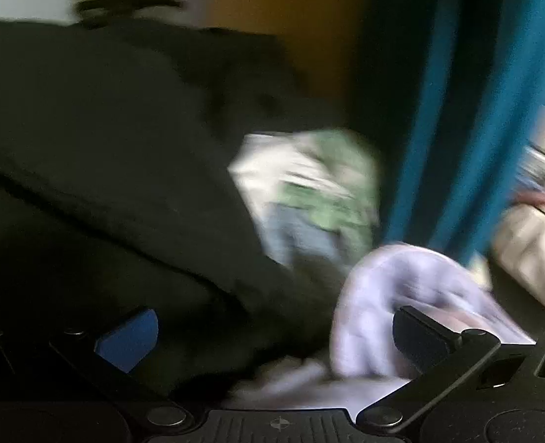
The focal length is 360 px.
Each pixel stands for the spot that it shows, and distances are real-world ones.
the spot at pixel <333, 55> to the spot at pixel <439, 376> straight line: 39 cm
range the spot at pixel <275, 218> to the spot at pixel <456, 368>: 27 cm
the spot at pixel <250, 290> camera distance: 25 cm
range to the spot at pixel <181, 332>: 23 cm
closest between the spot at pixel <439, 376> and the spot at pixel <275, 218>: the spot at pixel <439, 376>
the spot at pixel <283, 10> distance to camera: 41 cm
